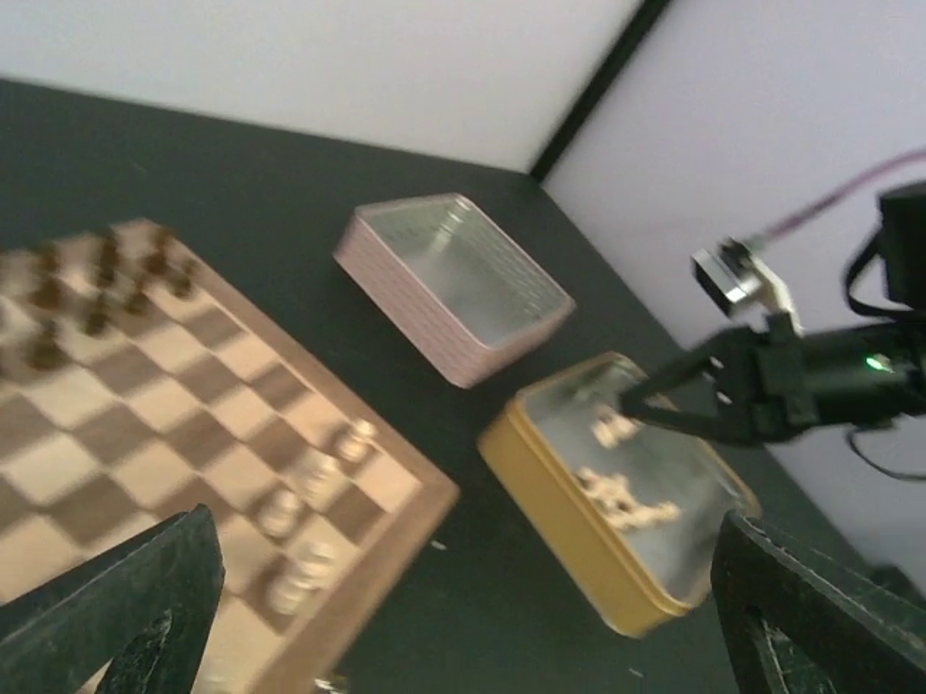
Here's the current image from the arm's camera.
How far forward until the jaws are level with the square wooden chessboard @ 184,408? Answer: 19.5 centimetres
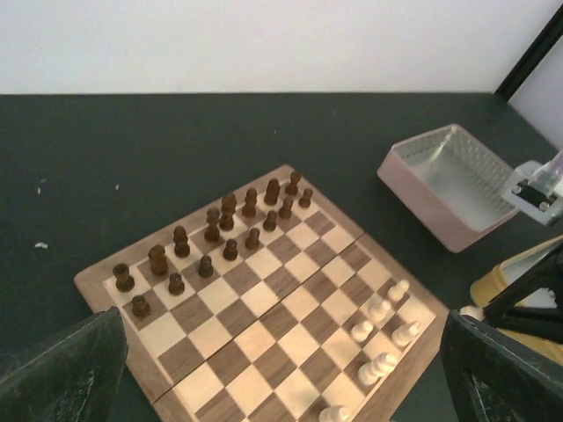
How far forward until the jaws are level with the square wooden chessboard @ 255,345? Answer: 16.3 centimetres
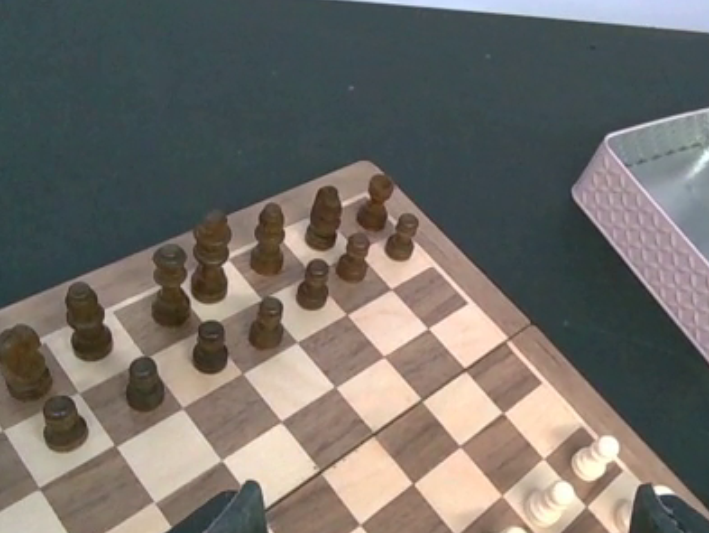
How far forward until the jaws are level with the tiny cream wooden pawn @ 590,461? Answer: 19.5 centimetres
